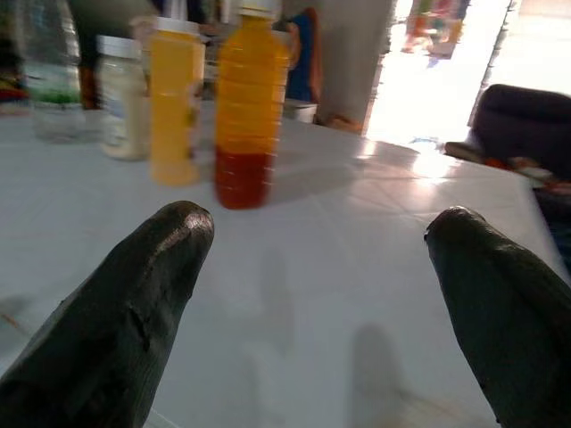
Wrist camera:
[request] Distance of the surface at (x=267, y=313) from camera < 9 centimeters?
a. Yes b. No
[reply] b
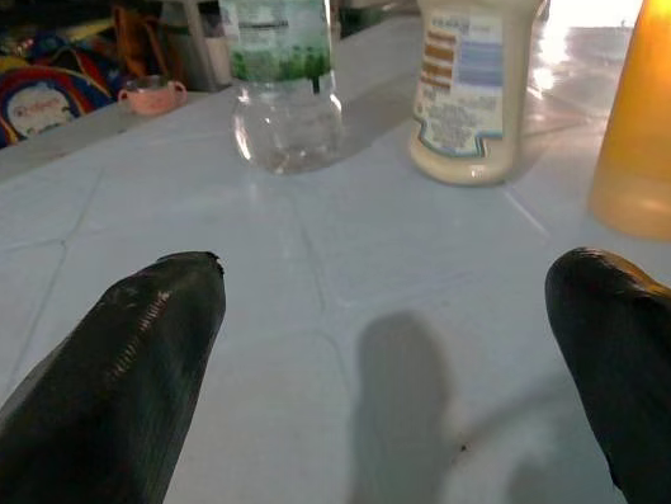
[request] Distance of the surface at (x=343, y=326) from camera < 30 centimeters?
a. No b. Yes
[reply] b
